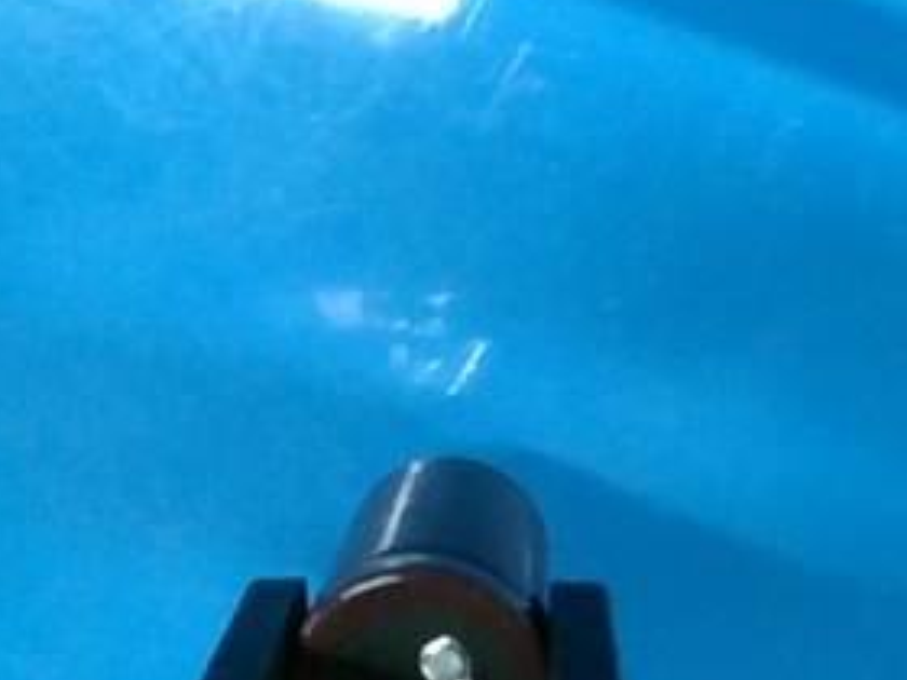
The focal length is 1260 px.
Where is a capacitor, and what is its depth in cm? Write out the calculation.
Location: (422, 665)
Edges: (302, 637), (542, 637)
Size in pixels = 542 - 302 = 240 px
Real size ≈ 2.9 cm
Distance from the camera = focal length * real size / size in pixels = 1260 * 2.9 / 240 = 15.2 cm
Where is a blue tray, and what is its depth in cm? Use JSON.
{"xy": [92, 85], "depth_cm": 20.0}
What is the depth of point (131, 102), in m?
0.199
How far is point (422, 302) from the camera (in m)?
0.200
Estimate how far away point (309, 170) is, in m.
0.198
